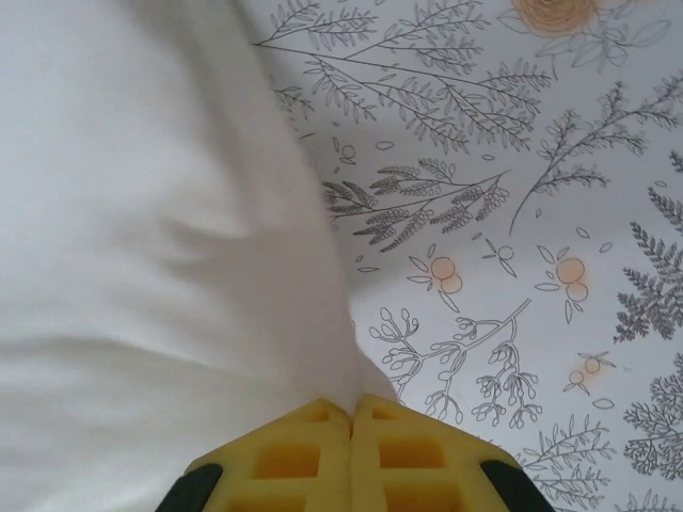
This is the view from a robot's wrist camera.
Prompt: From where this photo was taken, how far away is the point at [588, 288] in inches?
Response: 7.3

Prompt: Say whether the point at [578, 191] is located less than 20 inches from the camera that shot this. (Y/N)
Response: Y.

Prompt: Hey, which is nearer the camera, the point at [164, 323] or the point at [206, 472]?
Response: point at [206, 472]

